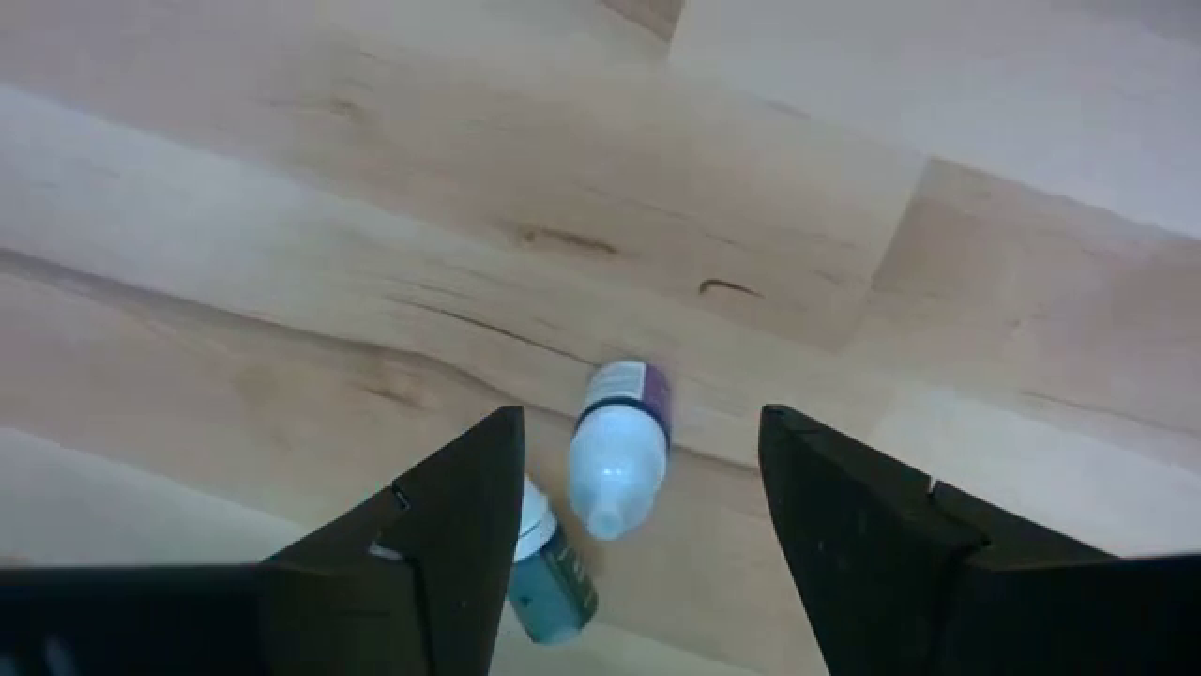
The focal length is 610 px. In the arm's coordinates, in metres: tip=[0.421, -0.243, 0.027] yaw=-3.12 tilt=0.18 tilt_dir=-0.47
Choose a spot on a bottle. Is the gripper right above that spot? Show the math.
Bottle: pixel (623, 429)
Where the gripper would land: (655, 437)
Error right in the image ≈ -0.006 m
Error up in the image ≈ 0.002 m
Image right, in the arm's axes = (cos(yaw), sin(yaw)) = (cos(-3.12), sin(-3.12)) = (-1.000, -0.022)
Image up, in the arm's axes = (-sin(yaw), cos(yaw)) = (0.022, -1.000)
Move = error right * image right + error up * image up = -0.006 * (-1.000, -0.022) + 0.002 * (0.022, -1.000) = (0.006, -0.002) m
New position = tip + move = (0.421, -0.243) + (0.006, -0.002) = (0.427, -0.245) m
Length of the move = sqrt(0.006^2 + (-0.002)^2) = 0.006 m
Lined up (within 0.02 m)? 0.006 < 0.02, so yes
